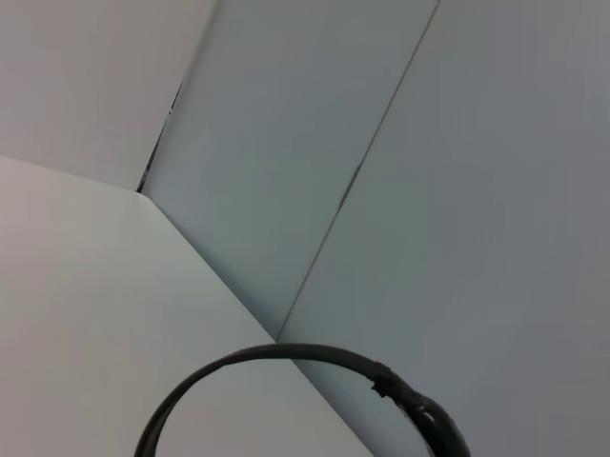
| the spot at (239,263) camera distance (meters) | 0.698 |
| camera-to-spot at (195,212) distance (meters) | 0.781 |
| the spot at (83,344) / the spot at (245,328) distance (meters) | 0.191 |
